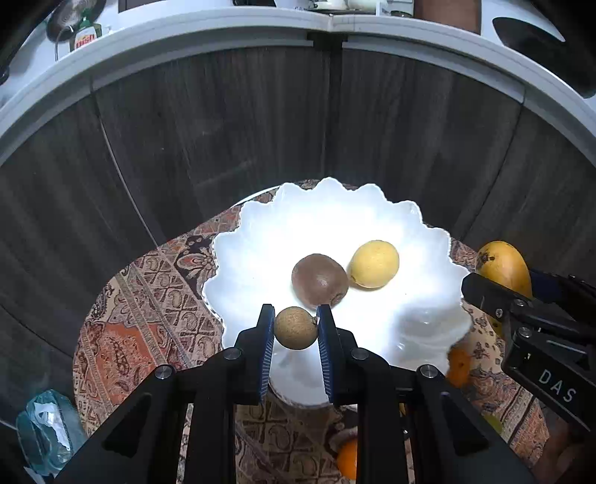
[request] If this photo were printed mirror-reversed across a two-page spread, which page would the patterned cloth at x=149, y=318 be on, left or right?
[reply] right
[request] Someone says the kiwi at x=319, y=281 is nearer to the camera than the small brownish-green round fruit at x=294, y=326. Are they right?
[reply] no
